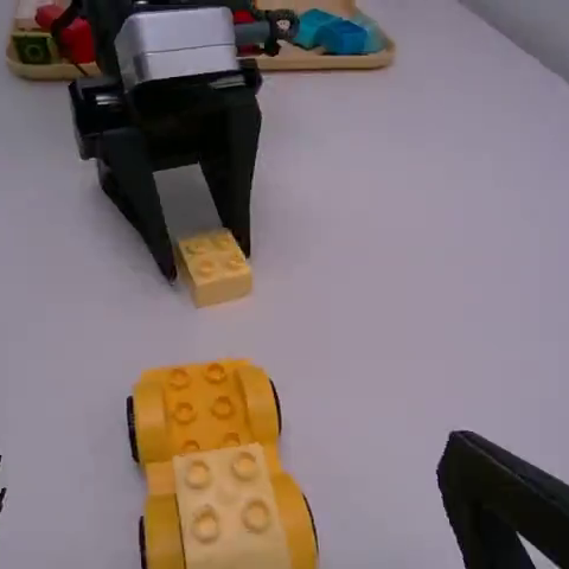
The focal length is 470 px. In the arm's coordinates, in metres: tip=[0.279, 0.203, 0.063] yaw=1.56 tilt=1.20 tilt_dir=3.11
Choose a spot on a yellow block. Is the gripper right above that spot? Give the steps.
Yellow block: pixel (215, 269)
Spot straight below the gripper: (209, 543)
Offset right in the picture: about 0.002 m
Offset up in the picture: about 0.137 m
Picture right, in the arm's axes = (cos(yaw), sin(yaw)) = (cos(1.56), sin(1.56)) = (0.011, 1.000)
Picture up, in the arm's axes = (-sin(yaw), cos(yaw)) = (-1.000, 0.011)
Move = offset right * picture right + offset up * picture up = 0.002 * (0.011, 1.000) + 0.137 * (-1.000, 0.011) = (-0.137, 0.004) m
Target = tip + move = (0.279, 0.203) + (-0.137, 0.004) = (0.142, 0.207) m
Length of the move = sqrt((-0.137)^2 + 0.004^2) = 0.137 m
Lined up (within 0.02 m)? 0.137 >= 0.02, so no
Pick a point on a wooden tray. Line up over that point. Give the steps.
Wooden tray: pixel (294, 58)
Spot straight below the gripper: (209, 543)
Offset right in the picture: about 0.075 m
Offset up in the picture: about 0.421 m
Picture right, in the arm's axes = (cos(yaw), sin(yaw)) = (cos(1.56), sin(1.56)) = (0.011, 1.000)
Picture up, in the arm's axes = (-sin(yaw), cos(yaw)) = (-1.000, 0.011)
Move = offset right * picture right + offset up * picture up = 0.075 * (0.011, 1.000) + 0.421 * (-1.000, 0.011) = (-0.420, 0.080) m
Target = tip + move = (0.279, 0.203) + (-0.420, 0.080) = (-0.141, 0.283) m
Length of the move = sqrt((-0.420)^2 + 0.080^2) = 0.428 m
Lined up before the move (within 0.02 m)? 0.428 >= 0.02, so no
